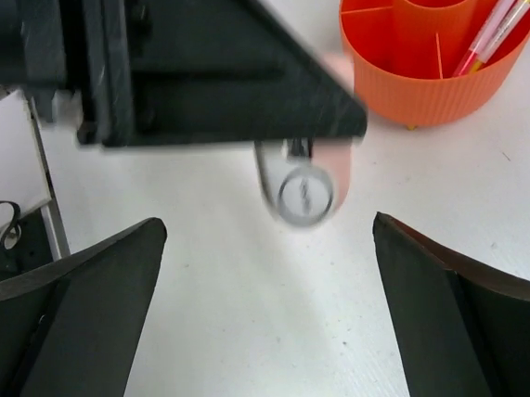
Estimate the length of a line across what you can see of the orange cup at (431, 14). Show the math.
True span ~ 5.6 cm
Endpoints: (393, 14), (472, 14)
Span in the image = 472 - 393 = 79 px
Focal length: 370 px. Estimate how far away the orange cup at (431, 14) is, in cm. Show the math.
Depth = focal length * true span / span in the image = 370 * 5.6 / 79 = 26.2 cm
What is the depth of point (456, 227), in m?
0.312
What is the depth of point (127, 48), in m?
0.104
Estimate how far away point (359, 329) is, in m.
0.302
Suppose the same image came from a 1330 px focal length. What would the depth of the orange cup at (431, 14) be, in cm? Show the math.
Depth = focal length * true span / span in the image = 1330 * 5.6 / 79 = 94.3 cm
